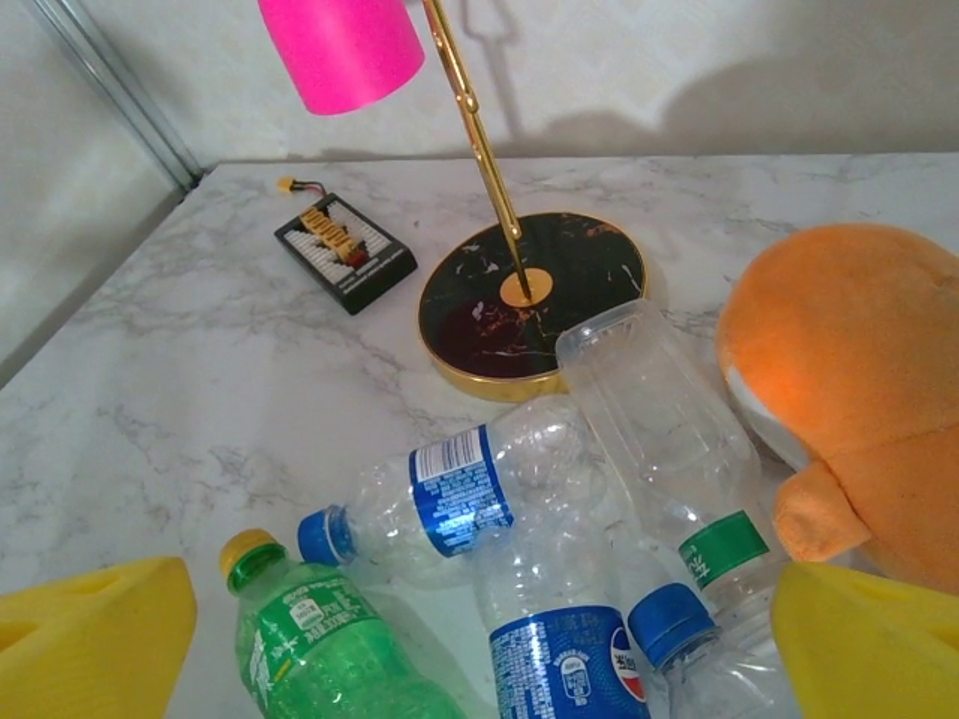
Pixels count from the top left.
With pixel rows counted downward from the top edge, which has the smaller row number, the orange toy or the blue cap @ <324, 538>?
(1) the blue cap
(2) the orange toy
(2) the orange toy
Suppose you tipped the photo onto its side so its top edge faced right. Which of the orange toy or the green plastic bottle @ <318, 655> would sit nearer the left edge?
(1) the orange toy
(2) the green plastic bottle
(2) the green plastic bottle
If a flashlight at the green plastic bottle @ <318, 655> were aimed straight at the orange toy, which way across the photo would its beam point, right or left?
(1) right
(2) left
(1) right
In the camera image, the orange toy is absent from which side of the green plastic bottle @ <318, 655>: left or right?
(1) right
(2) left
(2) left
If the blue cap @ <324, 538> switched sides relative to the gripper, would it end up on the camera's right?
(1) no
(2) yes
(2) yes
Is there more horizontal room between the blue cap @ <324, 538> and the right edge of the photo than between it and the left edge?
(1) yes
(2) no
(1) yes
